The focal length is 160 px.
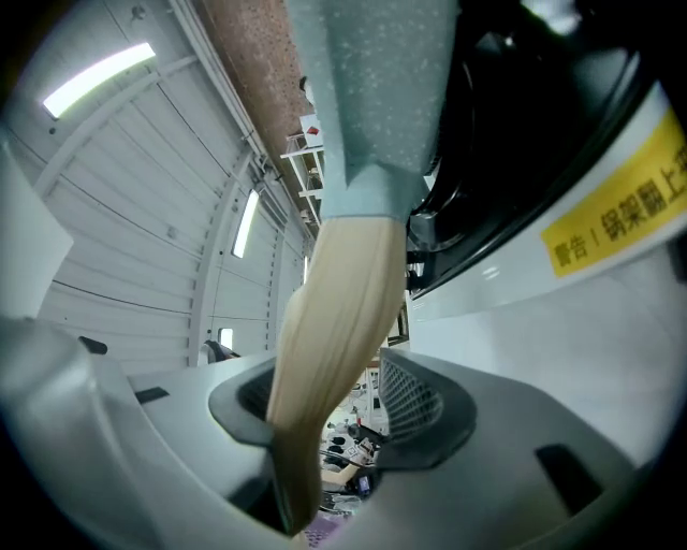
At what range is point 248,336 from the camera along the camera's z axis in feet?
8.994

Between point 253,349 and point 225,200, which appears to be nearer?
point 225,200

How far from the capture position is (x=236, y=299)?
8.325 feet

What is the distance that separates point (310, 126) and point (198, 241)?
229.4 centimetres

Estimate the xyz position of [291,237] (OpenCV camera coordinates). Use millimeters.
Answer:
(-1407, -989, 4447)

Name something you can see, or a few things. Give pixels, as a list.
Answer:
- wooden handle (333,321)

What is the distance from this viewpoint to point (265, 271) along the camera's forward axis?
3.547 m

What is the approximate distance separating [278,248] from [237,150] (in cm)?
239.2

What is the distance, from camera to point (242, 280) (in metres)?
2.704

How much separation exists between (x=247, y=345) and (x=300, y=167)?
3.566 meters

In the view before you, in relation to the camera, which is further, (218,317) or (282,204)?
(282,204)

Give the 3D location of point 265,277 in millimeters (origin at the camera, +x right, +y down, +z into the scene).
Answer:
(-1719, 112, 3512)

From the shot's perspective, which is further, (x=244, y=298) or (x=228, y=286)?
(x=244, y=298)

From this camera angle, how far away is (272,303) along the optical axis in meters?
3.653

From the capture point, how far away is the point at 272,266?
3.830 m

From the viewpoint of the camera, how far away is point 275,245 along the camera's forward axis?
401.8 cm

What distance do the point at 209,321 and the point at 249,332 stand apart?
3.318 ft

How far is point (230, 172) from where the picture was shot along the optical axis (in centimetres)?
225.5
